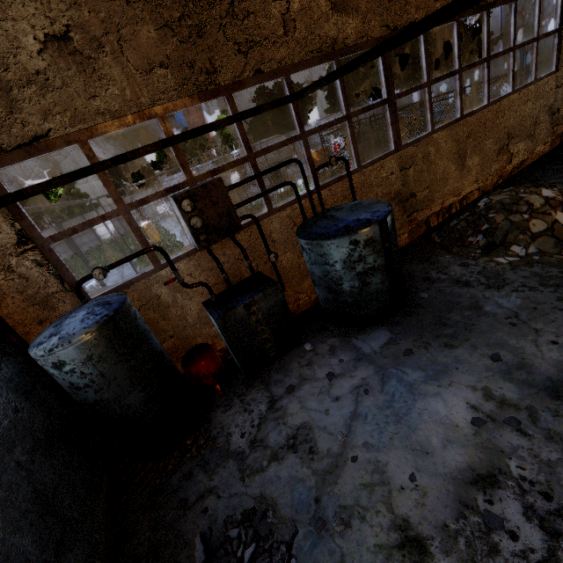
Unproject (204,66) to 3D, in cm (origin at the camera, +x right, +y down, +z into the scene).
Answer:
(-132, -370, 484)

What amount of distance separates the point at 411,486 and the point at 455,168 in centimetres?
875

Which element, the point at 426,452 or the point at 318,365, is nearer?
the point at 426,452

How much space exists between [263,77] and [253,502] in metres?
7.06

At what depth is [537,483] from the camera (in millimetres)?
3031

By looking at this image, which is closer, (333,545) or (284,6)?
(333,545)

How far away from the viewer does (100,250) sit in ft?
92.3

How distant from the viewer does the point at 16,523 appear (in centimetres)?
286

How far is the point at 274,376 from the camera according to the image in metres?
5.66

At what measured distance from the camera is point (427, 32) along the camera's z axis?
62.6ft

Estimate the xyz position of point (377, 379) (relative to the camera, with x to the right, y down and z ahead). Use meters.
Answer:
(1.64, 1.67, 4.80)

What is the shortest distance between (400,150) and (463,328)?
4885 mm

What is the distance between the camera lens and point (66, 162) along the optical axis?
76.0m

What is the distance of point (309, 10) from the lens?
17.7ft

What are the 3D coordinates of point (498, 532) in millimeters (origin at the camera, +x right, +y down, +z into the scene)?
(2174, 2518, 2822)

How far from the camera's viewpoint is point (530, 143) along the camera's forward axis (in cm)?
1021

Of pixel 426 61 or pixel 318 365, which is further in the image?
pixel 426 61

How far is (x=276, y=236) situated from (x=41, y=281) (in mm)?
4305

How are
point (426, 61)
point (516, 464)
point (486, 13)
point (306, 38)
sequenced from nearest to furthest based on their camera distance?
point (516, 464) < point (306, 38) < point (426, 61) < point (486, 13)

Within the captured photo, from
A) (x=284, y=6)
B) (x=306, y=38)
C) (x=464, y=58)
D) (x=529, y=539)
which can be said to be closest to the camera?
(x=529, y=539)

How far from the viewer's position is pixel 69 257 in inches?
1223

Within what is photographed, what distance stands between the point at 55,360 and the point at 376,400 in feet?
15.3

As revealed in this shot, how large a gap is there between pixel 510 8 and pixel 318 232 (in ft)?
30.9
